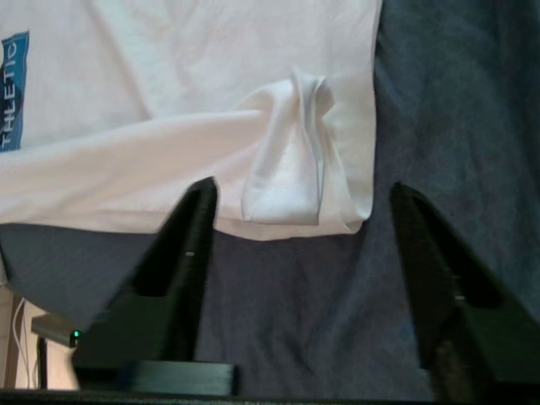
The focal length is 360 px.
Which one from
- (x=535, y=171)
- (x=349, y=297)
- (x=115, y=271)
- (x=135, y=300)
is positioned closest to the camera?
(x=135, y=300)

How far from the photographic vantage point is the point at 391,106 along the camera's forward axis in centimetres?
17.2

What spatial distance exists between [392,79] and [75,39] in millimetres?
284

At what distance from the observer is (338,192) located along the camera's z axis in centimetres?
17.7

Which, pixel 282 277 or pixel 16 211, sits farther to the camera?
pixel 16 211

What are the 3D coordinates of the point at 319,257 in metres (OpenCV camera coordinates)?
(0.028, 0.030, 0.199)

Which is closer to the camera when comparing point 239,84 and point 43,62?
point 239,84

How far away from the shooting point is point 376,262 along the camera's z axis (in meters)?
0.178

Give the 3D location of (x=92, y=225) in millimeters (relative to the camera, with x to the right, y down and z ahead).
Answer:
(-137, 18, 278)

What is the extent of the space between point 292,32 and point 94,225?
7.90 inches

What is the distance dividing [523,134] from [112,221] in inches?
10.04

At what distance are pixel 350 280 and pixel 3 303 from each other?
5.578 feet

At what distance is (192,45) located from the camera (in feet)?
0.824

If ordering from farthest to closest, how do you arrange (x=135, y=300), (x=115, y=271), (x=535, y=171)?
(x=115, y=271)
(x=535, y=171)
(x=135, y=300)

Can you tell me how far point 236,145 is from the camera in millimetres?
191

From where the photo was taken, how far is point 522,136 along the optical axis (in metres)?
0.155

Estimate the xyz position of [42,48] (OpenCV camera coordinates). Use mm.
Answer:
(-215, -146, 339)

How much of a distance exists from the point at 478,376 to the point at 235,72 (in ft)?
0.688

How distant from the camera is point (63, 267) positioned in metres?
0.321

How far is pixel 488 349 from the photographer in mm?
65

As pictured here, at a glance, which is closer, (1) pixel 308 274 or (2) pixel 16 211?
(1) pixel 308 274

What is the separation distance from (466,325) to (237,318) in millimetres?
176

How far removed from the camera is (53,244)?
32.3cm
